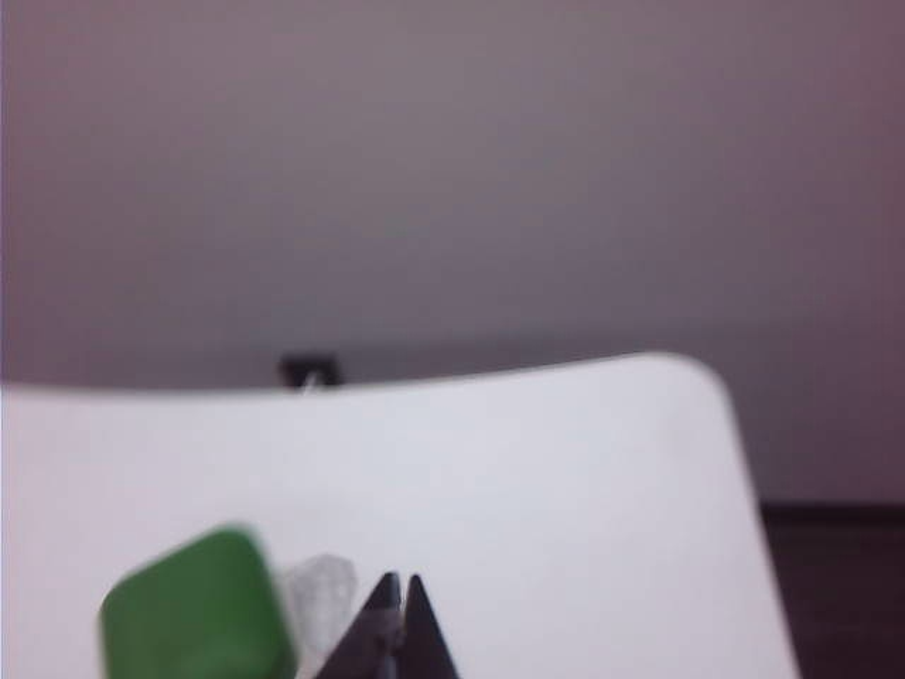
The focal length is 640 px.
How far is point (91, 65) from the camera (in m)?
0.697
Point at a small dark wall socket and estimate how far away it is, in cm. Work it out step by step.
Pixel: (303, 371)
Endpoints: (279, 371), (338, 371)
Apparent size = 338 - 279 = 59 px
True size ~ 9.6 cm
Depth = focal length * true size / apparent size = 640 * 9.6 / 59 = 104.1 cm
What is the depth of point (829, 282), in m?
0.765
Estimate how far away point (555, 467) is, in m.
0.433
